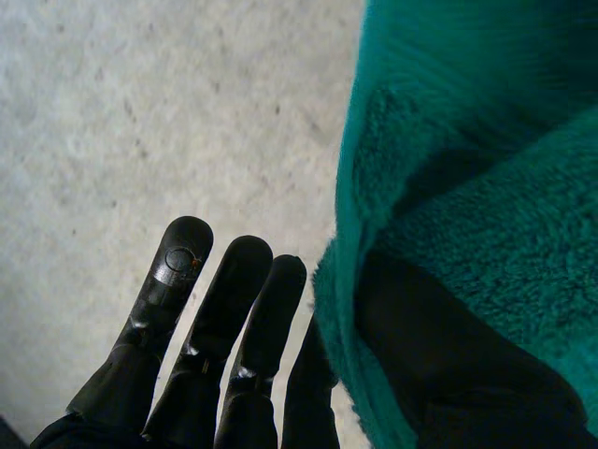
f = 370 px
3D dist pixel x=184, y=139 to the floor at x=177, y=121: 3 cm
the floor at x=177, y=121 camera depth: 62 cm
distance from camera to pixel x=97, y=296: 79 cm
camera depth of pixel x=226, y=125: 59 cm
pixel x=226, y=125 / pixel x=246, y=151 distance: 5 cm
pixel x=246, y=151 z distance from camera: 60 cm
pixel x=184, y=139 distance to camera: 62 cm
